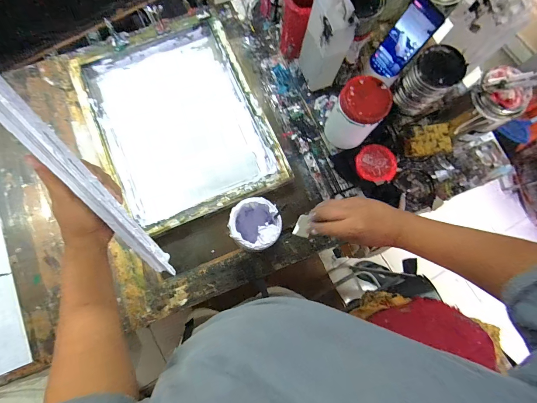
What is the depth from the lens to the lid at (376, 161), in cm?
68.4
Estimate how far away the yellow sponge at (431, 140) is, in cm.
66.4
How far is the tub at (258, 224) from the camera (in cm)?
57.9
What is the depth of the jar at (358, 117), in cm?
63.1
